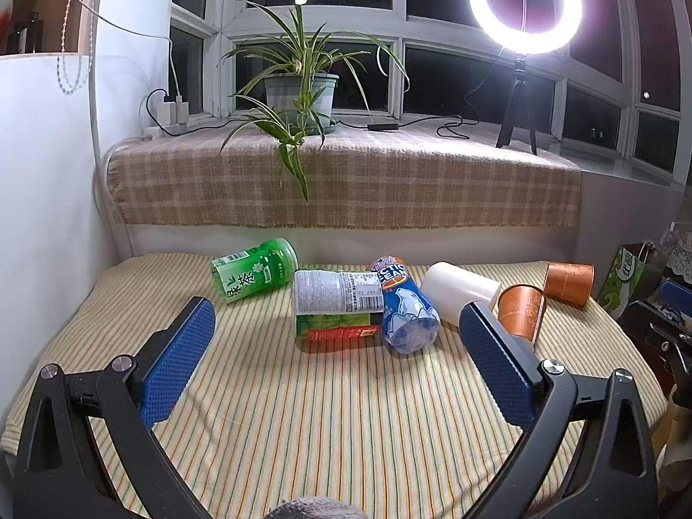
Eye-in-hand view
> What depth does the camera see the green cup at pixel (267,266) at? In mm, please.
Estimated at 396mm.
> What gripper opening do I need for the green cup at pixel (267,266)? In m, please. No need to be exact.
About 0.06m, judging by the image.
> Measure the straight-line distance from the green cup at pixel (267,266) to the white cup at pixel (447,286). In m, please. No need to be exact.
That's roughly 0.24m.
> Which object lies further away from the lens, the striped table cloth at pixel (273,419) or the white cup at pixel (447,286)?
I'd go with the white cup.
